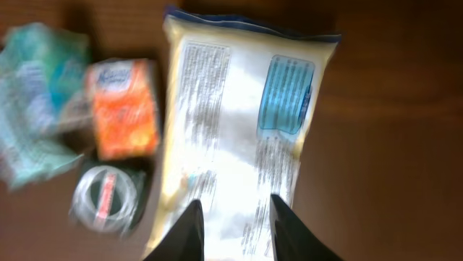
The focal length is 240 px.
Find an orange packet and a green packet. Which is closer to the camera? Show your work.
Orange packet: at (119, 79), depth ≈ 18.9 cm
Green packet: at (45, 53), depth ≈ 16.8 cm
Compare the depths: 16.8 < 18.9
Answer: green packet
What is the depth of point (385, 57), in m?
0.199
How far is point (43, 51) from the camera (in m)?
0.167
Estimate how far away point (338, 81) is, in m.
0.205
